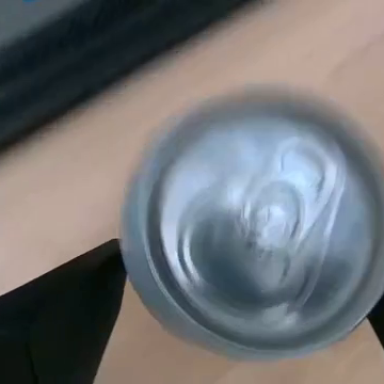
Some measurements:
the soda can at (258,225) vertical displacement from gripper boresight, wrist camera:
Up by 2.6 centimetres
